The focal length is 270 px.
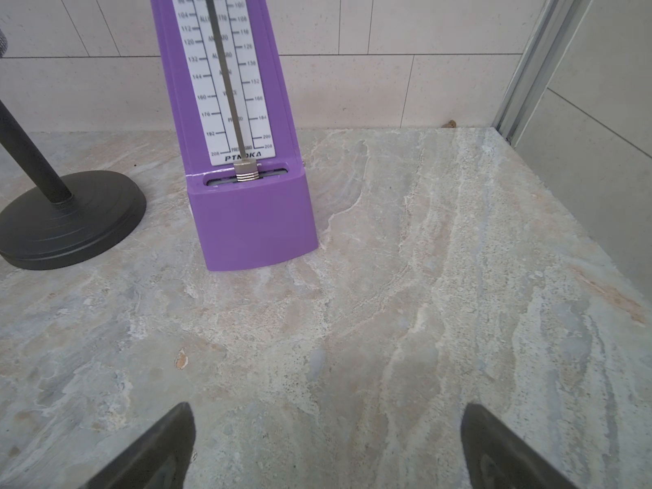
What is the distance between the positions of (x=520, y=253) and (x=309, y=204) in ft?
0.62

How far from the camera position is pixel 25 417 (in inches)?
6.17

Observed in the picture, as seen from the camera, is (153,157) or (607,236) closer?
(607,236)

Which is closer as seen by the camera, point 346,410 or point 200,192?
point 346,410

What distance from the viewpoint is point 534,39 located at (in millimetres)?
345

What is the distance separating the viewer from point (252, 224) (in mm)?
209

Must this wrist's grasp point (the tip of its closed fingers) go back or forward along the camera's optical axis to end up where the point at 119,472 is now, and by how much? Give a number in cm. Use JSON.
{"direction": "back", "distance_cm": 3.1}

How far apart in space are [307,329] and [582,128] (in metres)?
0.38

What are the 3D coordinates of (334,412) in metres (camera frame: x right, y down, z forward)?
(0.005, 0.093, 0.158)

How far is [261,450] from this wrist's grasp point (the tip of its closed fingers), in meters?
0.08

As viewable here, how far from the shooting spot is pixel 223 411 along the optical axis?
15.8cm

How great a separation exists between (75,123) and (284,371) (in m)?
0.43

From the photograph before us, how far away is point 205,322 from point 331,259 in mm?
108

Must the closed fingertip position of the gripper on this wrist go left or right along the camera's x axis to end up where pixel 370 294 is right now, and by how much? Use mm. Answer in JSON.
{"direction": "right", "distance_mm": 34}

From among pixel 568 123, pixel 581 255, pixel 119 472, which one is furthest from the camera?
pixel 568 123

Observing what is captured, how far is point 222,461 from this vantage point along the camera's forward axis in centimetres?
14.3

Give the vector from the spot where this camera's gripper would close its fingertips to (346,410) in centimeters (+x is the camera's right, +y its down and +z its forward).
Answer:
(1.2, 3.7, 6.6)

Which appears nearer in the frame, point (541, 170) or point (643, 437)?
point (643, 437)

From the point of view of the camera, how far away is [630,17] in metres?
0.28

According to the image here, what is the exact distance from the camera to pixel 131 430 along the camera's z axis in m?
0.15

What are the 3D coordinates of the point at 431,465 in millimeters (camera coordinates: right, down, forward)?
(57, 110, 141)

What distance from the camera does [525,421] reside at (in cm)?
15.4

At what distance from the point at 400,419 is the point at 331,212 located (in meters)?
0.18

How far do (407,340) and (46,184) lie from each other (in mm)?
322

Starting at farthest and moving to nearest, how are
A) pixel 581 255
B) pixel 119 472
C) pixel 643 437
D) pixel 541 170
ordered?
pixel 541 170
pixel 581 255
pixel 643 437
pixel 119 472

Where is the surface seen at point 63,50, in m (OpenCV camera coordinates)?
(-0.302, -0.209, 0.329)

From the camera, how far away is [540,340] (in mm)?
187
